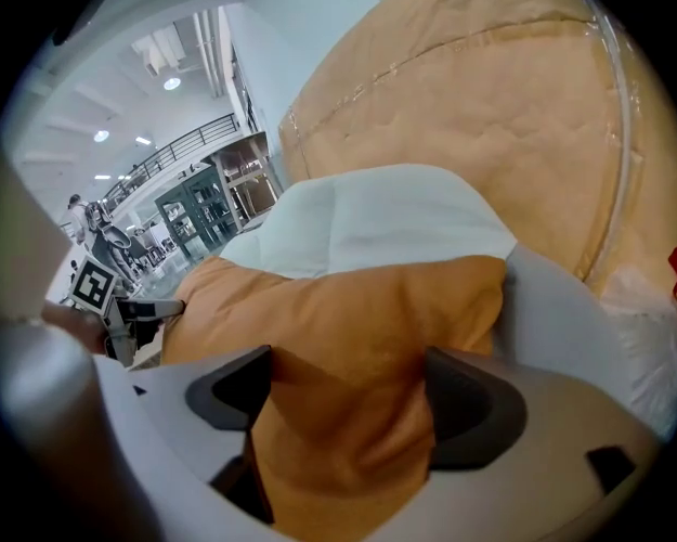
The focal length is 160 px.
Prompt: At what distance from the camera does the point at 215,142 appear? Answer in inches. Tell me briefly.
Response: Depth: 147.6 inches.

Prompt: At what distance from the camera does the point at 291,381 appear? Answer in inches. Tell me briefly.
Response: Depth: 3.5 inches.

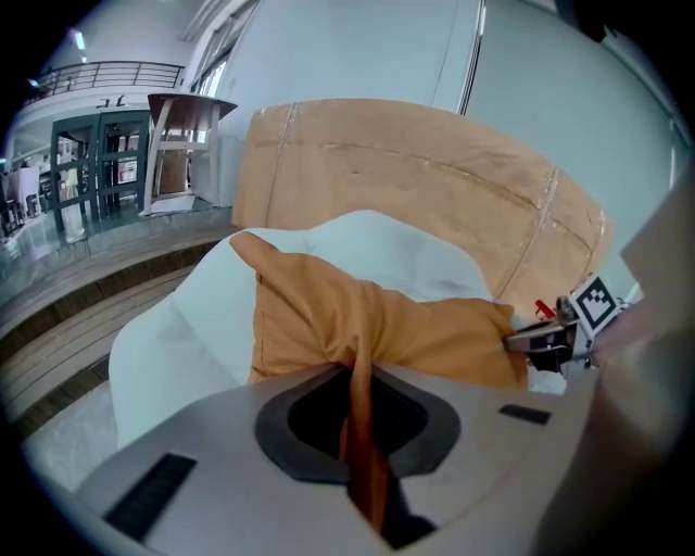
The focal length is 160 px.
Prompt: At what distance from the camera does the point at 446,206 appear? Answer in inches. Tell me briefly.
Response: Depth: 20.7 inches.

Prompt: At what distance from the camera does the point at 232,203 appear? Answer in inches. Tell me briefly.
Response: Depth: 40.3 inches.

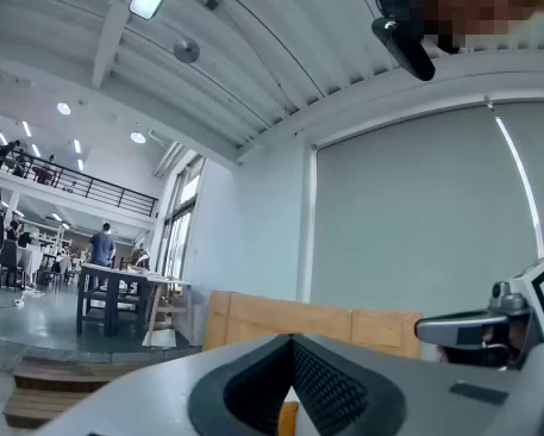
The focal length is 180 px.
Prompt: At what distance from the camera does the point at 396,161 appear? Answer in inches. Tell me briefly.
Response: Depth: 48.1 inches.

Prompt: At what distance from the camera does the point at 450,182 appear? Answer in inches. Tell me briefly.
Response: Depth: 35.3 inches.

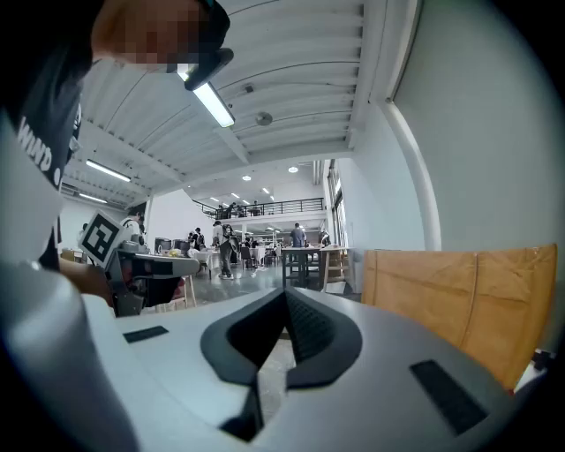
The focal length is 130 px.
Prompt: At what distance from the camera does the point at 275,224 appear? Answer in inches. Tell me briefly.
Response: Depth: 225.7 inches.

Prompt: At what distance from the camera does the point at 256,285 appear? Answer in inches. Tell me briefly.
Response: Depth: 106.3 inches.

